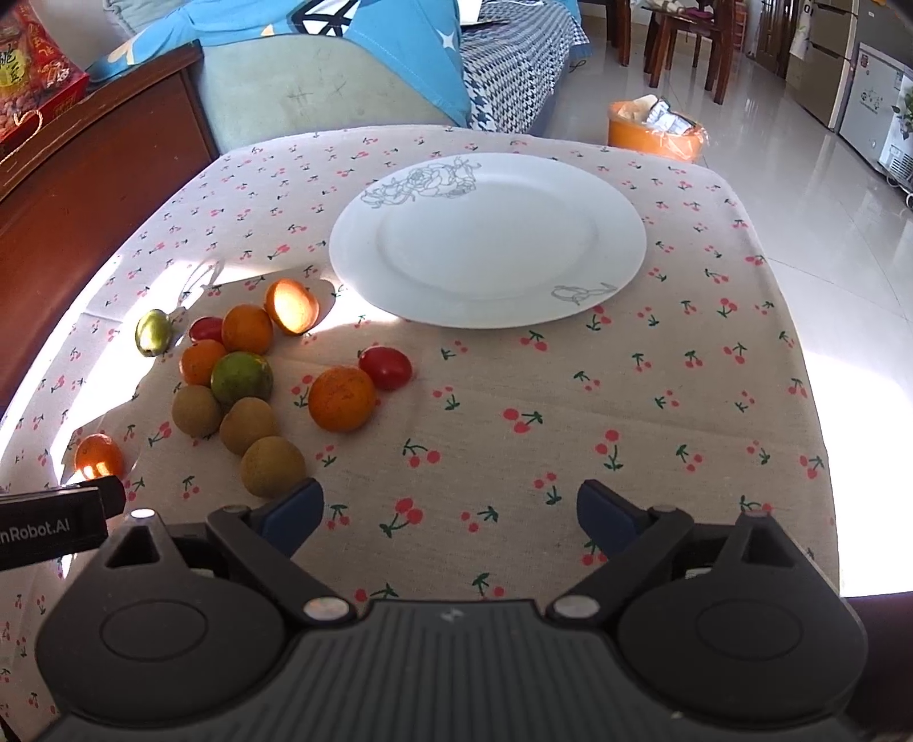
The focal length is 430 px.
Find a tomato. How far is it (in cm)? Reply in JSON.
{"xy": [386, 369], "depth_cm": 19.9}
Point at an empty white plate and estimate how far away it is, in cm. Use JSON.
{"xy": [619, 229], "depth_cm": 25.0}
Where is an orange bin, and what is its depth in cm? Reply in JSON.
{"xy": [653, 137], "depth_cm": 59.2}
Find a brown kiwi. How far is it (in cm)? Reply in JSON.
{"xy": [273, 466], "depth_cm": 16.7}
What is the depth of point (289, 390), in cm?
21.4
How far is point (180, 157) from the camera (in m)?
0.383
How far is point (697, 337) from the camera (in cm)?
21.0
